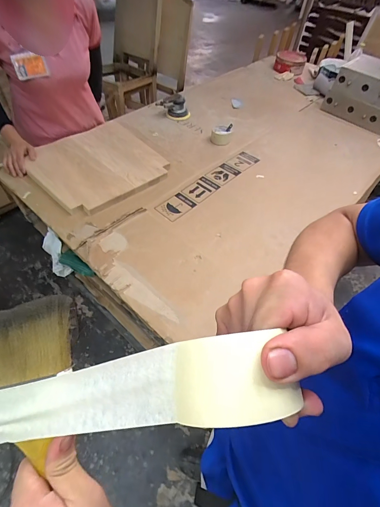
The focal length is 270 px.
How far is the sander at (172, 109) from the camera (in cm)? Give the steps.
Edge pixels: (156, 105), (184, 97)
Actual span ≈ 13.8 cm
Apparent span = sqrt((184 - 156)^2 + (105 - 97)^2) = 29 px
Distance = focal length * actual span / apparent span = 270 * 13.8 / 29 = 128.5 cm
